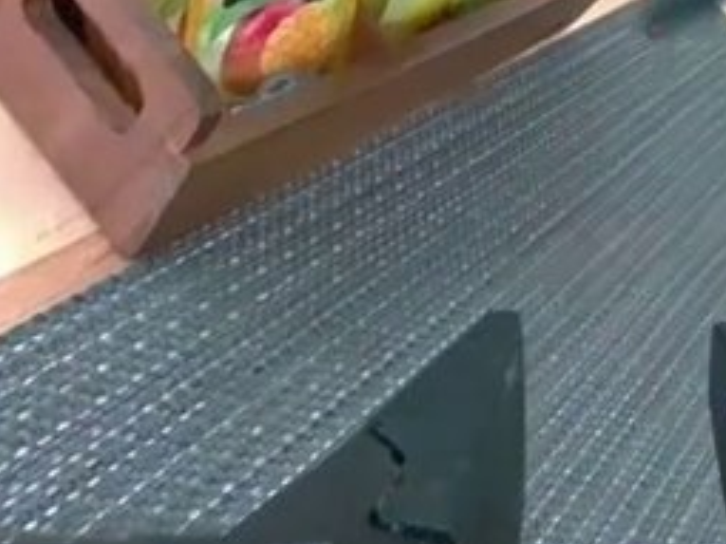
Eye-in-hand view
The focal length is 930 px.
Tell me the distance between the tray at x=197, y=103 and the spot at pixel x=29, y=397. (Unit: cm) About 8 centimeters.
What's the z-distance of the spot at pixel x=567, y=274 from the camera in cm? It's 34 centimeters away.
Depth of the tray at x=197, y=103 from the viewer in cm? Roughly 21 centimeters.
Which is nearer in depth, the spot at pixel x=437, y=391 or the spot at pixel x=374, y=286? The spot at pixel x=437, y=391 sits closer.
From where the camera stands, is the spot at pixel x=445, y=203 or the spot at pixel x=29, y=397 closer? The spot at pixel x=29, y=397 sits closer.
The spot at pixel x=721, y=115 to the spot at pixel x=679, y=274, how far in cm? 12 centimeters or so.
